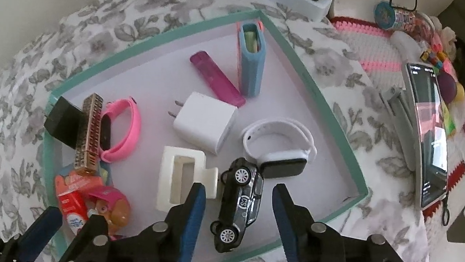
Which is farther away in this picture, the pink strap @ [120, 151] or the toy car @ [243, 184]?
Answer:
the pink strap
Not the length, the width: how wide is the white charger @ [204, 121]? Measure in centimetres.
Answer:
around 4.5 centimetres
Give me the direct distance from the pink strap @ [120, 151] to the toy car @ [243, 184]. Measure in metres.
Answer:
around 0.117 metres
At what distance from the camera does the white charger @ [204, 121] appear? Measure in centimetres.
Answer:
around 16.5 centimetres
